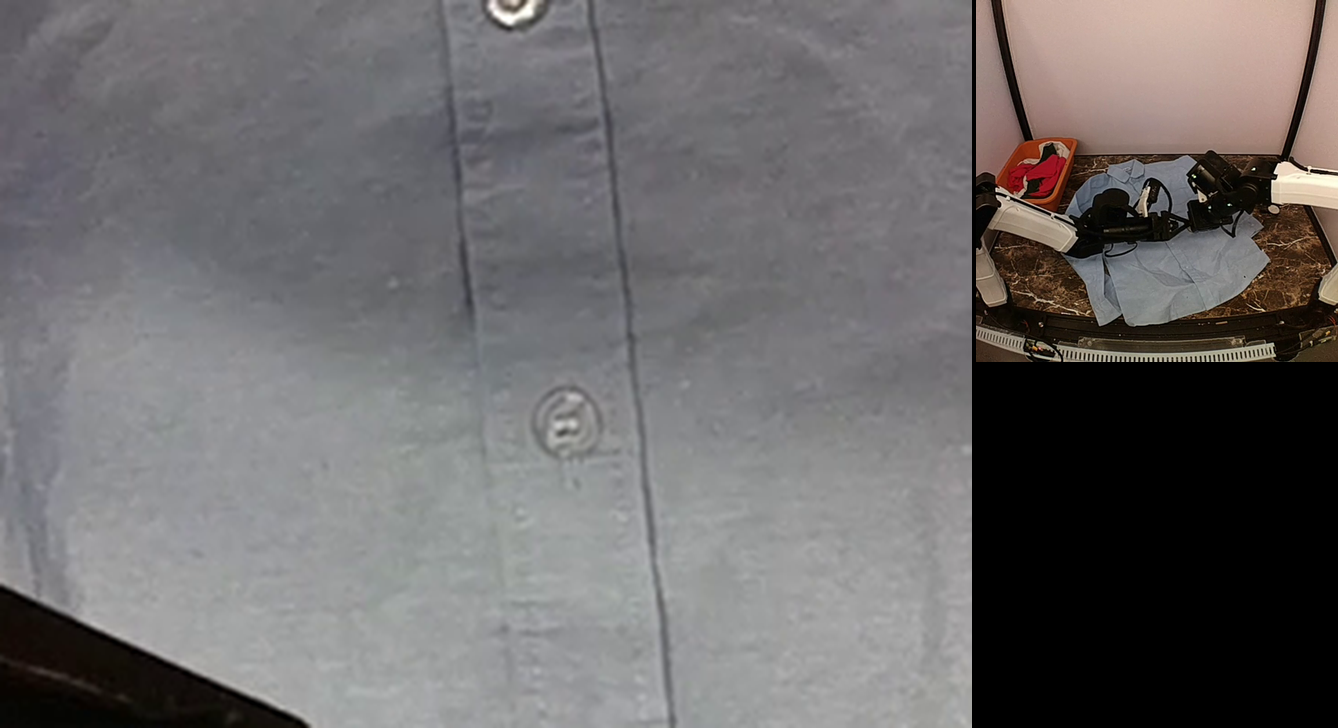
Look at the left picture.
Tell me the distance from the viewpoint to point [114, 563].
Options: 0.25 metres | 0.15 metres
0.25 metres
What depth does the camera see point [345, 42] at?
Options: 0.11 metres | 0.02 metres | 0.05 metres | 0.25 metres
0.25 metres
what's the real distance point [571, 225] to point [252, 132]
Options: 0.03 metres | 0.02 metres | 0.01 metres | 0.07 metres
0.07 metres
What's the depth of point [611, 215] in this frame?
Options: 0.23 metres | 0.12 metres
0.23 metres
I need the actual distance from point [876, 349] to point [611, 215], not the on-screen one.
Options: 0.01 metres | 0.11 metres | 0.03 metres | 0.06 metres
0.06 metres
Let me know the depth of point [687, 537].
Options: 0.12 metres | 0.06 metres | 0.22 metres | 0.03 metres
0.22 metres
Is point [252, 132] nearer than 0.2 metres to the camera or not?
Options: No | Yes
No
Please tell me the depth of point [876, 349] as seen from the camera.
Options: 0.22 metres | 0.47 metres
0.22 metres
